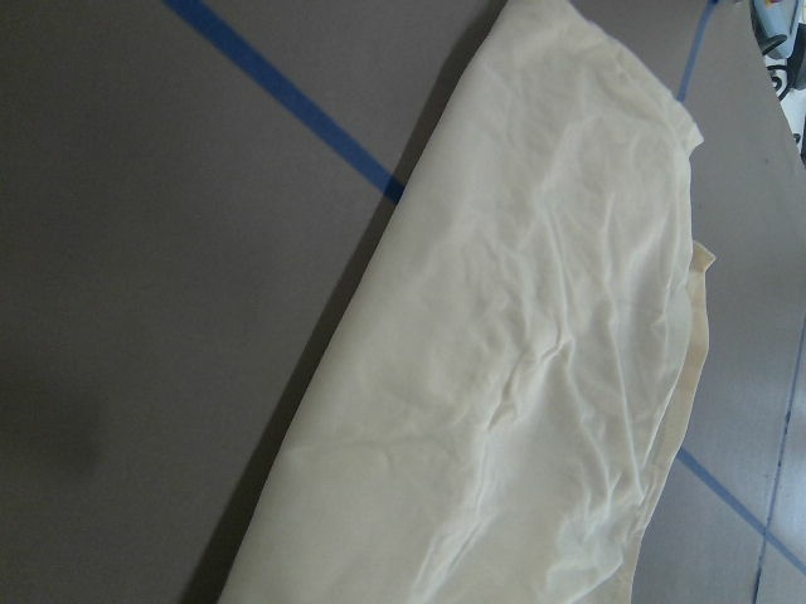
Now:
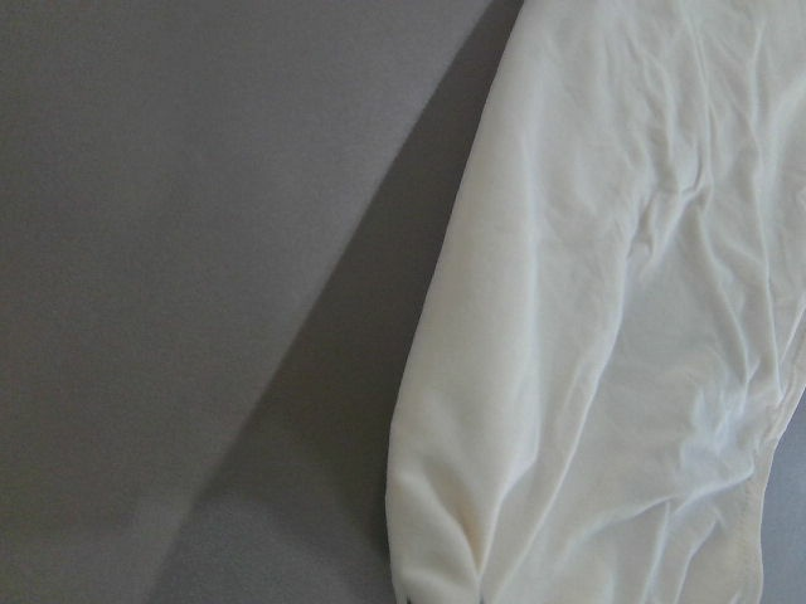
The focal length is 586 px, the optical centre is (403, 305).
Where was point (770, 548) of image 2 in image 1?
out of view
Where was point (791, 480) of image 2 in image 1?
[656, 563]
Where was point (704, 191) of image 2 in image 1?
[566, 346]
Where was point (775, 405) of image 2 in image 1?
[638, 504]
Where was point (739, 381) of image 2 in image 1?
[602, 497]
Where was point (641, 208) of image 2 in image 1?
[506, 380]
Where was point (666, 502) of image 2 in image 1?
out of view
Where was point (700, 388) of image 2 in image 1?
[565, 516]
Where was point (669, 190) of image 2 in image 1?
[527, 361]
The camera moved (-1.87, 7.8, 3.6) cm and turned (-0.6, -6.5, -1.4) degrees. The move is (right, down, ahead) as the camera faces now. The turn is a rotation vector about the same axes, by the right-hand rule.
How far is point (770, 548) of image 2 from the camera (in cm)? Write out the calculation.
Same point in image 1: out of view, so can't triangulate
Depth by eye ≈ 35.1 cm
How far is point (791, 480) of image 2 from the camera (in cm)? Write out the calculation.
Same point in image 1: (656, 563)
Lens distortion: small
Corrected for the turn = (656, 563) rotated by (0.6, 6.5, 1.4) degrees = (731, 578)
Disparity in y = 578 − 480 = 98 px
Pixels from centre = 578 − 305 = 273 px
Depth = (focal length × move down − pixels from centre × move ahead) / disparity = (586 × 7.8 − 273 × 3.6) / 98 = (4570.8 − 982.8) / 98 = 3588 / 98 = 36.6 cm
